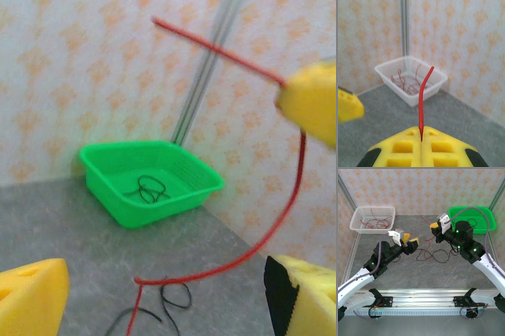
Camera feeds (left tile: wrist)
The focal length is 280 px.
Could you estimate how far the point at column 54, row 184 is from the camera? approximately 0.677m
Can you tell me which is farther away, the point at column 278, row 26 or the point at column 14, row 116? the point at column 278, row 26
Tell me how far into the scene the point at column 101, row 270 sits, measured from the camera. approximately 0.509m
Tell me the distance between the camera and the point at column 199, row 135. approximately 0.897m
What depth would a depth sensor at the camera report for the point at column 190, row 295? approximately 0.531m
The point at column 168, row 304: less than 1.1m from camera? yes
I want to know how far the point at column 168, row 304 is from the point at column 101, row 270. approximately 0.139m
